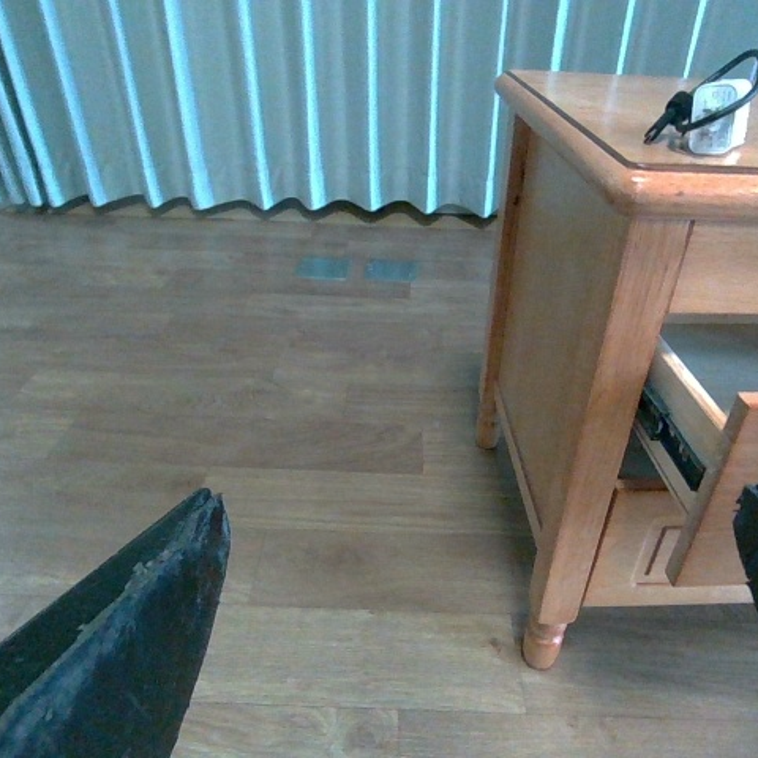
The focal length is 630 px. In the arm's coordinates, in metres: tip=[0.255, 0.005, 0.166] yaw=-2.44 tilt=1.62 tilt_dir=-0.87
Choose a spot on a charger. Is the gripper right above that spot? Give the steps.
Charger: at (716, 119)
Where the gripper would land: below the picture
Gap right in the picture ≈ 0.159 m
Gap up in the picture ≈ 0.299 m
Picture right, in the arm's axes = (cos(yaw), sin(yaw)) = (cos(-2.44), sin(-2.44)) = (-0.764, -0.645)
Picture up, in the arm's axes = (-sin(yaw), cos(yaw)) = (0.645, -0.764)
Move = gap right * picture right + gap up * picture up = 0.159 * (-0.764, -0.645) + 0.299 * (0.645, -0.764) = (0.071, -0.331) m
New position = tip + move = (0.255, 0.005) + (0.071, -0.331) = (0.326, -0.326) m
Distance to move = sqrt(0.071^2 + (-0.331)^2) = 0.339 m
Lined up (within 0.02 m)? 0.339 >= 0.02, so no
